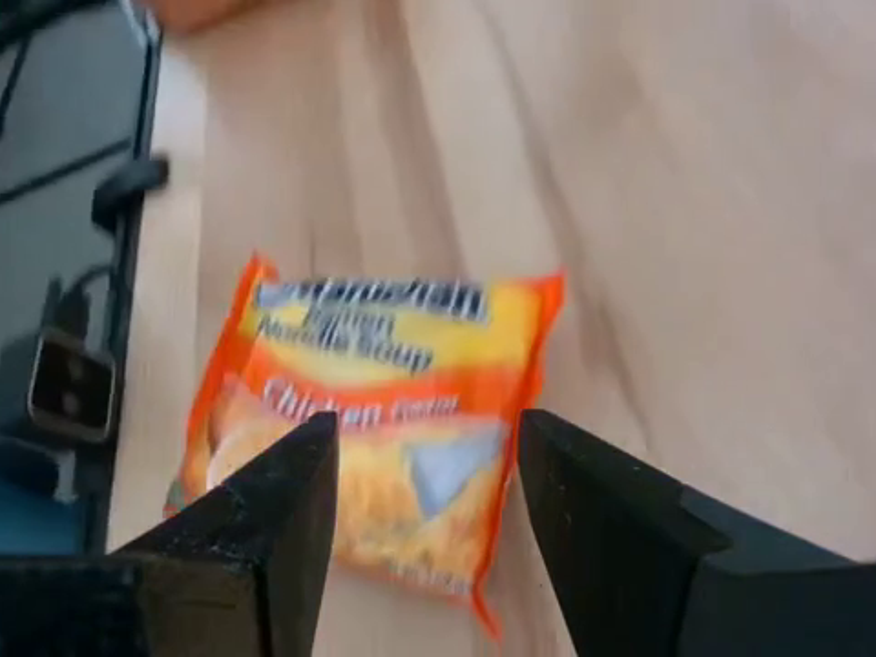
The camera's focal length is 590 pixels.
Prompt: Depth estimate for the red-and-yellow noodle packet, please.
Response: 211 mm

